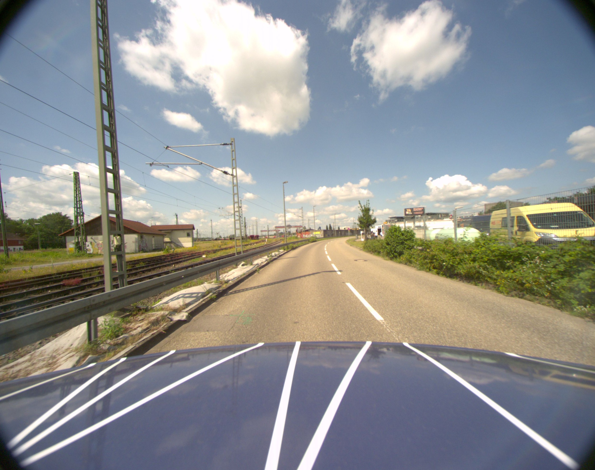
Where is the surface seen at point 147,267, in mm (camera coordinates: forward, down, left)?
(15409, 2193, 11177)

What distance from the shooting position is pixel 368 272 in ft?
29.9

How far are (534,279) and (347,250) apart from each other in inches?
636

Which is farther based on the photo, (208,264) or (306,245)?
(306,245)

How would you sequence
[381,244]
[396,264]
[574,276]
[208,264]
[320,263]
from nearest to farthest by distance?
[574,276], [396,264], [320,263], [381,244], [208,264]

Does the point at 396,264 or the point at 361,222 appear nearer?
the point at 396,264

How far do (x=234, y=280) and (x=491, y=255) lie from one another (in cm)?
788

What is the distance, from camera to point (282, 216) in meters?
43.9

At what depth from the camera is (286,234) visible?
109ft

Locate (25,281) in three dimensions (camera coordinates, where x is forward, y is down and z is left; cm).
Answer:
(1151, 246, 1505)

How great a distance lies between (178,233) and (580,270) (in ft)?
205

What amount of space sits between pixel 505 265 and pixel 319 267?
698 cm

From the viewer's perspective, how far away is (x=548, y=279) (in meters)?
4.21

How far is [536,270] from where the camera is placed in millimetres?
4684

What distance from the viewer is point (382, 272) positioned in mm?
8907

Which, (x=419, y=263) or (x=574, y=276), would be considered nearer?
(x=574, y=276)

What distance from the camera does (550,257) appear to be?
198 inches

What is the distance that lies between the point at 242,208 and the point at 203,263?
2263 centimetres

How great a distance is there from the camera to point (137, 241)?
35.2 meters

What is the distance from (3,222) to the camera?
72.9 ft

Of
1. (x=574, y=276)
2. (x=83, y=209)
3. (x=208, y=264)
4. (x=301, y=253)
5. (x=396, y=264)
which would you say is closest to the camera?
(x=574, y=276)

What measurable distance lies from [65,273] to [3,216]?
18.7m

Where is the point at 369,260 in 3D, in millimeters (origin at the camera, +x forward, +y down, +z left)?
(13321, 1446, -4508)
